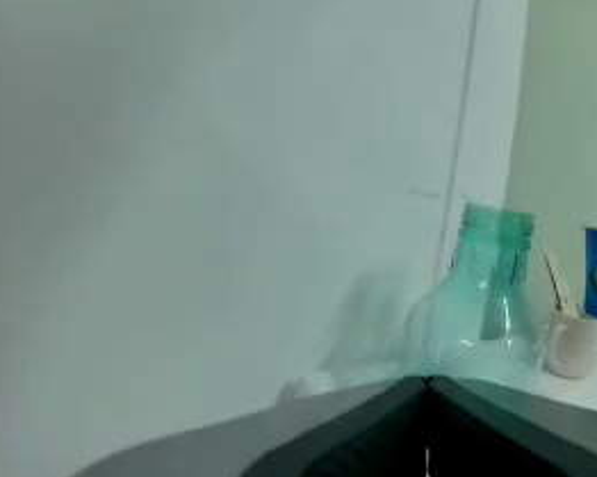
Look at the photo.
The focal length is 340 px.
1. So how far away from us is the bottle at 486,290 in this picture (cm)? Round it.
Roughly 24 cm from the viewpoint.
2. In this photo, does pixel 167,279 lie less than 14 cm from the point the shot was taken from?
no
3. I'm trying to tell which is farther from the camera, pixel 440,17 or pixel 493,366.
Pixel 440,17 sits farther back.
